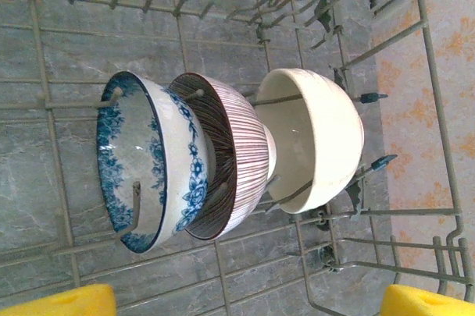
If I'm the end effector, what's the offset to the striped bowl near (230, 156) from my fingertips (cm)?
1.1 centimeters to the left; 0.9 centimeters up; 9.9 centimeters forward
